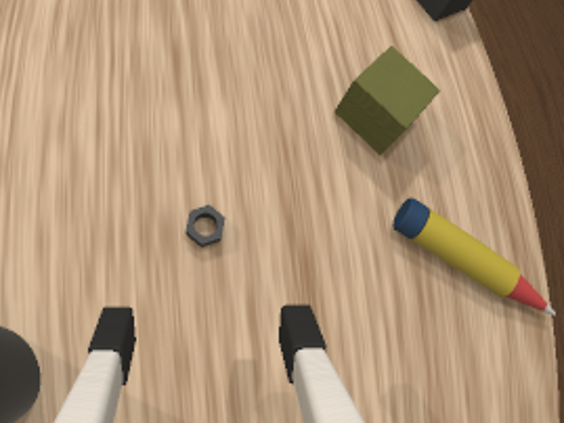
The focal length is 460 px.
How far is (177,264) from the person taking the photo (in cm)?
20.2

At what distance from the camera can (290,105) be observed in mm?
235

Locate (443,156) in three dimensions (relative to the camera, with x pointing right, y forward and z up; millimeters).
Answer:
(90, 247, 30)

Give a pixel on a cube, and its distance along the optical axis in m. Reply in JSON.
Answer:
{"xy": [386, 99], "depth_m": 0.209}

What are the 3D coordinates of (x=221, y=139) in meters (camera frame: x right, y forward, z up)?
(-0.029, 0.223, 0.035)

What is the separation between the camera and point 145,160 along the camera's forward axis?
0.212m

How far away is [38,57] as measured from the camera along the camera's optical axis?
0.705 ft

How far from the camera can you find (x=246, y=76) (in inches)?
9.26

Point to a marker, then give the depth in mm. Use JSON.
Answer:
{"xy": [466, 254], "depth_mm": 214}

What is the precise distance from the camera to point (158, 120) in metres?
0.219

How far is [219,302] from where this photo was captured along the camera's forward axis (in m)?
0.202

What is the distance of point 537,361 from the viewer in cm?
22.7

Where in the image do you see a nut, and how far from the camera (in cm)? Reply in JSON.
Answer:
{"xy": [204, 214], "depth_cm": 20.6}
